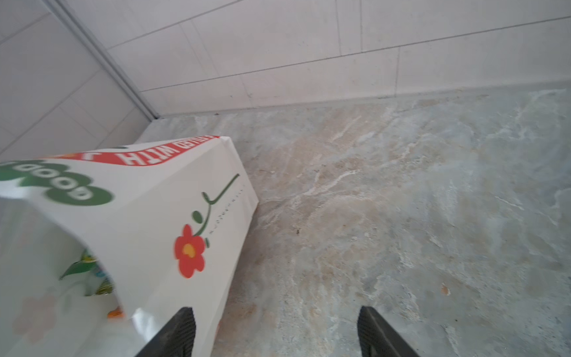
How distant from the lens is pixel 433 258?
25.2 cm

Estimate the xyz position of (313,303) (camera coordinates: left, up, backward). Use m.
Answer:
(-0.033, -0.140, -0.258)

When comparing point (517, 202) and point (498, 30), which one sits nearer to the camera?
point (517, 202)

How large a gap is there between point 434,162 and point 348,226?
0.148 meters

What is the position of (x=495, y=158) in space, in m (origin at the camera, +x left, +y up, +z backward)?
(-0.269, 0.023, -0.301)

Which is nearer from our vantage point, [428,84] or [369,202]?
[369,202]

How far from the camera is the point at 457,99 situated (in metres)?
0.377

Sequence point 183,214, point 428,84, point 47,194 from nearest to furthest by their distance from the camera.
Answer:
point 47,194
point 183,214
point 428,84

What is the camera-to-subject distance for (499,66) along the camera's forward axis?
0.370 metres

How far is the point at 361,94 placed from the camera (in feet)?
1.537

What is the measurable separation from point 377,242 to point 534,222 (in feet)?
0.510

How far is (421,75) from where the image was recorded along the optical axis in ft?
1.351

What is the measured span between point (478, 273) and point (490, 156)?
15.3 centimetres

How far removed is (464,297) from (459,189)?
12.4 centimetres

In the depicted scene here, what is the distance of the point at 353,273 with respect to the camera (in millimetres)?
266

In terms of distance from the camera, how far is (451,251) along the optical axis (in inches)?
9.90

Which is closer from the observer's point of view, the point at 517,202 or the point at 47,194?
the point at 47,194

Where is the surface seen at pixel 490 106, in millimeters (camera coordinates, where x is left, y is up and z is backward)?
(-302, 98, -351)

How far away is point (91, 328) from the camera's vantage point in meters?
0.243

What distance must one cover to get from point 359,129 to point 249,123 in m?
0.249

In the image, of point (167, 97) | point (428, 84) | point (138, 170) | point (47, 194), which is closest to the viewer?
point (47, 194)

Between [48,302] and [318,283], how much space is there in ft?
0.960

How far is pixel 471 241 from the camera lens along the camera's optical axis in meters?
0.252
